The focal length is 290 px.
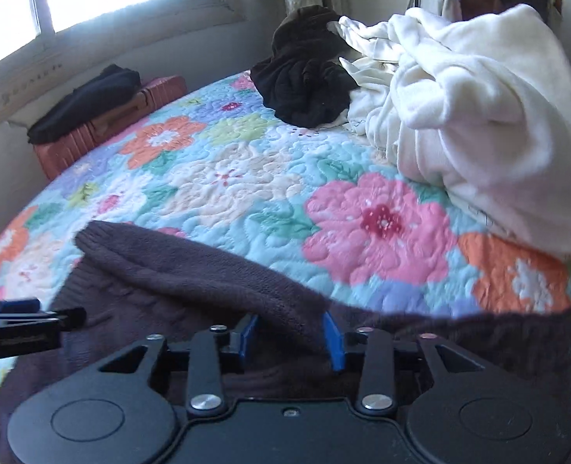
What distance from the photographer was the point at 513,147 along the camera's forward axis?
153 millimetres

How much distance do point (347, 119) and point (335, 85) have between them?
0.080m

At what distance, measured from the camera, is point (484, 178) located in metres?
0.198

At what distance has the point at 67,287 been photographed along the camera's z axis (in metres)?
0.251

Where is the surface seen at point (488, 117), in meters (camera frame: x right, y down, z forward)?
(0.132, -0.078, 0.146)

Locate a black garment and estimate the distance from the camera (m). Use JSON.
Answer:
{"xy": [84, 97], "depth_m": 0.491}

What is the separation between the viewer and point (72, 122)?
48.2cm

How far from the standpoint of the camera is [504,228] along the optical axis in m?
0.238

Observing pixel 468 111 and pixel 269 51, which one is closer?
pixel 468 111

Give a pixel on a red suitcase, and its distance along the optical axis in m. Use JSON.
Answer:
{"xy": [111, 124], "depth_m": 0.568}

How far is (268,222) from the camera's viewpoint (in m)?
0.289

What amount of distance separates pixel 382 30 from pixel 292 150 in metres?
0.343

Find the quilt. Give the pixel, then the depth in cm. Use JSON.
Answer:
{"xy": [236, 170], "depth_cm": 36.5}

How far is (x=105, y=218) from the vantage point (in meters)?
0.329

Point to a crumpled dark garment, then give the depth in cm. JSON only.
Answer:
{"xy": [305, 85], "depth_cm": 47.6}

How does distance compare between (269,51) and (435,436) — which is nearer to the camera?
(435,436)

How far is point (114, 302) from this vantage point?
0.229 m

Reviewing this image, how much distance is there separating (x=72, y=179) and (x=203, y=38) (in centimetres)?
86.4

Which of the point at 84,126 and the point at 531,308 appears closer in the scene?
the point at 531,308

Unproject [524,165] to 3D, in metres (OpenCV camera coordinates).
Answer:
(0.167, -0.051, 0.149)

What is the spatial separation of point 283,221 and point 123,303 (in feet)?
0.570
